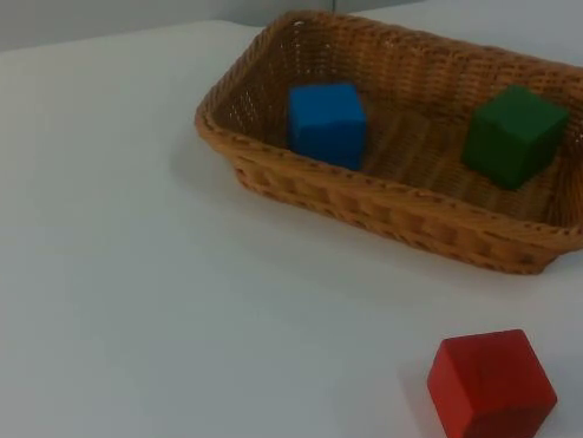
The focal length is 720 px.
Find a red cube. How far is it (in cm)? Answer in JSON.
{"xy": [489, 390], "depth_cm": 40.0}
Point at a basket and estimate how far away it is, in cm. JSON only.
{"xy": [382, 213], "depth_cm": 51.3}
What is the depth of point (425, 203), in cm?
47.3
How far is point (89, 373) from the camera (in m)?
0.472
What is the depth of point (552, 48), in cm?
69.1
